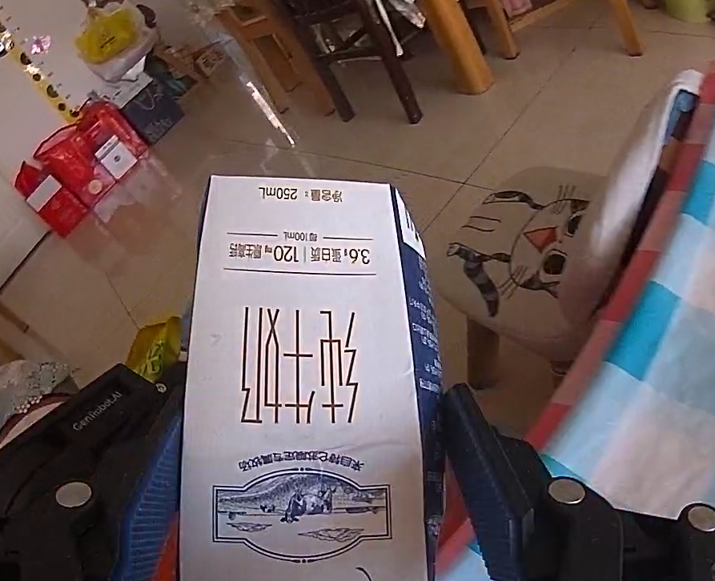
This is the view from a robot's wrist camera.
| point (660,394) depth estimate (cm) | 21.2 |
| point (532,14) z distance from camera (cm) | 143.4 |
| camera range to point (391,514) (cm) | 10.1 |
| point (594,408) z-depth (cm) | 22.3 |
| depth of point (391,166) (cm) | 131.3 |
